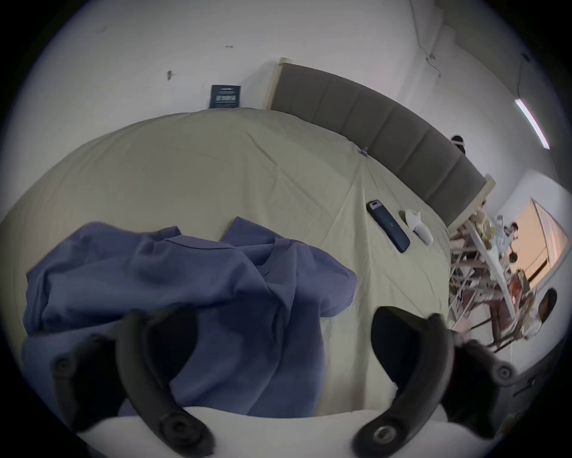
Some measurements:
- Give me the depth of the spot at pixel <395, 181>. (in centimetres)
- 55.6 cm.
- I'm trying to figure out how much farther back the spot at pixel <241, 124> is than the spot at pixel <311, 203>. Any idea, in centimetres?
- 17.1 cm.
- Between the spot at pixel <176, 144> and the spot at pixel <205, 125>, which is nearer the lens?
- The spot at pixel <176, 144>.
